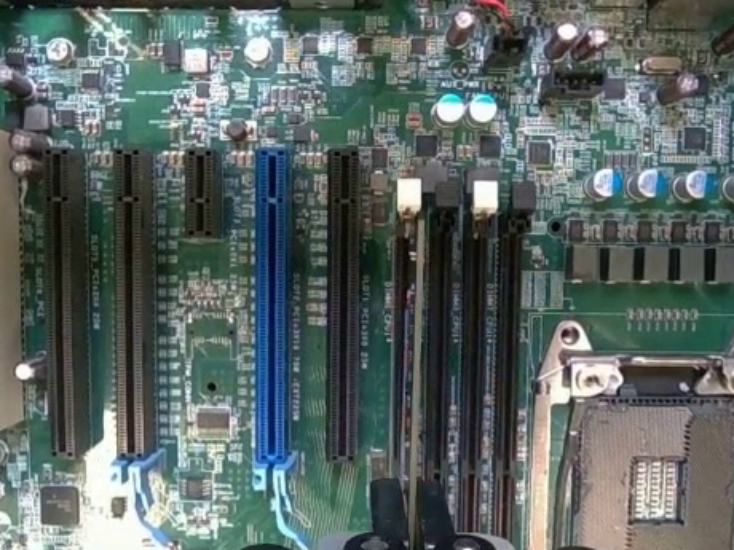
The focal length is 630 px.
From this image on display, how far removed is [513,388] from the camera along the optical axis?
18.6cm

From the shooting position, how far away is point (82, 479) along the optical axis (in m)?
0.187

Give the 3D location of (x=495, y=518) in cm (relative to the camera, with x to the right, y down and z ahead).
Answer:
(3.9, 7.4, 18.5)

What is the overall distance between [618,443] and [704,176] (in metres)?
0.082

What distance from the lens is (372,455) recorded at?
187 millimetres

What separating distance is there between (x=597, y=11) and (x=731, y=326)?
101 mm

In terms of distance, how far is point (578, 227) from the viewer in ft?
0.612

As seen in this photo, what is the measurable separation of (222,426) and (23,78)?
117 millimetres

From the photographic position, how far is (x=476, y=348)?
18.5cm

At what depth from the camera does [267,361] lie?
179 millimetres

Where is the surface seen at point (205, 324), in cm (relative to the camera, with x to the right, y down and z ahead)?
(-4.9, 1.5, 18.7)

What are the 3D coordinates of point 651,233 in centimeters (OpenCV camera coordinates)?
(8.4, -1.2, 18.7)

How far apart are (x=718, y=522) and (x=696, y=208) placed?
0.314 ft

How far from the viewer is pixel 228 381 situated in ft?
0.615

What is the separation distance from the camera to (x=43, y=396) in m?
0.186

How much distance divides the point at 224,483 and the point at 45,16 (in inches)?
5.86

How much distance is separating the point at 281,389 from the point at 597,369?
0.302 ft

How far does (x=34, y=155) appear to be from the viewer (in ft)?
0.592
